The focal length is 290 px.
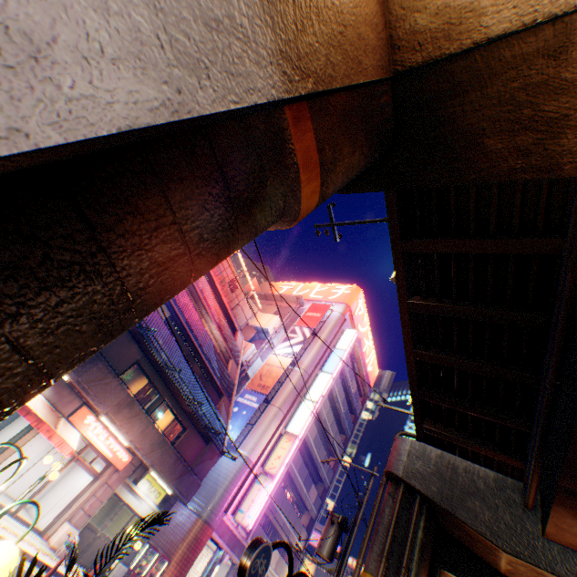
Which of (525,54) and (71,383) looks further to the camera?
(71,383)

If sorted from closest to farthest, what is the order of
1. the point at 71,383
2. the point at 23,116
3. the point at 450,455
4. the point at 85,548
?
1. the point at 23,116
2. the point at 450,455
3. the point at 71,383
4. the point at 85,548

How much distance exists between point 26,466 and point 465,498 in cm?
1869

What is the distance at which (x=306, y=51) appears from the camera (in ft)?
5.54

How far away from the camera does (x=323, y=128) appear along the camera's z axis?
2.52 m

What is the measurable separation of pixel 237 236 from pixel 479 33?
2.74 metres

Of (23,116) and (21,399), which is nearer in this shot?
(23,116)

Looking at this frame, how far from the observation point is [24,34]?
709mm

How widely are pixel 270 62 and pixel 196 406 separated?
16.6m

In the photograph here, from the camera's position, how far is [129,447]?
47.6 feet

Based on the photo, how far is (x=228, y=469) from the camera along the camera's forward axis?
21.3 meters

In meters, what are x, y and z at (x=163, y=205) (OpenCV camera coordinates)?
(-0.61, -0.41, 1.43)

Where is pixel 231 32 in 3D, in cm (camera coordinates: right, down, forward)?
(-24, -108, 123)

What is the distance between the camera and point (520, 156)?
3323mm

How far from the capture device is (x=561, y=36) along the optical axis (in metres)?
2.68

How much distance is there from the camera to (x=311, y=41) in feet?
5.65

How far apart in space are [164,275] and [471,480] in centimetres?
1170

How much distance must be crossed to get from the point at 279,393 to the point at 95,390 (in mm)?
16462

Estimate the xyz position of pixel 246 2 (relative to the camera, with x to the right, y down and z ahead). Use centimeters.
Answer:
(-19, -127, 129)

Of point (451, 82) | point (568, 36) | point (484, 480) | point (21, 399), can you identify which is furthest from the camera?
point (484, 480)

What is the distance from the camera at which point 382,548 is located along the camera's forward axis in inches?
339

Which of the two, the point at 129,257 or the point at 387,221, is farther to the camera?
the point at 387,221

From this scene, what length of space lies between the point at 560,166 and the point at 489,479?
9930 millimetres
